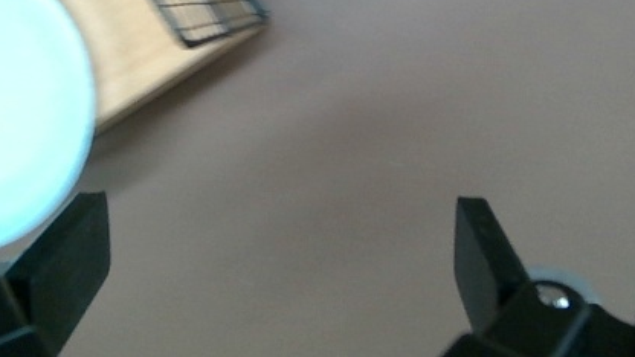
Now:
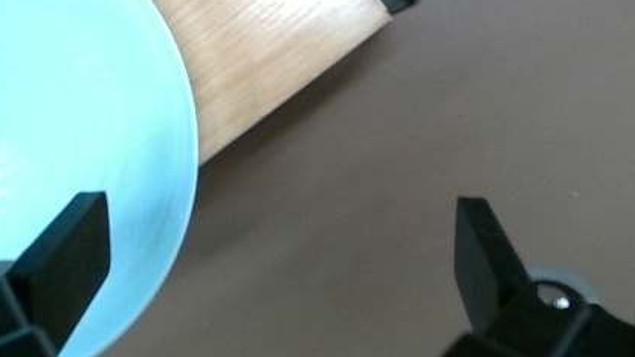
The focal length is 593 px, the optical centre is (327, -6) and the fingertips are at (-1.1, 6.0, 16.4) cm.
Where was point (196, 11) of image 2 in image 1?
[102, 23]
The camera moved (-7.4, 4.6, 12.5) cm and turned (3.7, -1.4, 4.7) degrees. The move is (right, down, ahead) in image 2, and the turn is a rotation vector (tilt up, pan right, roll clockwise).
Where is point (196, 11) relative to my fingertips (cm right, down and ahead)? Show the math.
Same point in image 1: (102, 23)
Lens distortion: small
Without the rotation = (102, 23) rotated by (-3.7, 1.4, -4.7) degrees = (122, 79)
Disparity in x = 122 - 196 = -74 px
Pixels from centre = 122 - 327 = -205 px
Depth = (focal length * move right - pixels from centre * move ahead) / disparity = (593 * (-7.4) - (-205) * 12.5) / (-74) = (-4388.2 - (-2562.5)) / (-74) = -1825.7 / (-74) = 24.7 cm
Right of the camera = (x - centre x) * depth / focal length = (196 - 327) * 24.7 / 593 = -5.5 cm
Down from the camera = (y - centre y) * depth / focal length = (11 - (-6)) * 24.7 / 593 = 0.7 cm
From the fingertips = (right, down, depth) - fingertips = (-5.5, 0.7, 24.7) - (-1.1, 6.0, 16.4) = (-4.4, -5.3, 8.3) cm
Would closing now pinch that exact spot? no
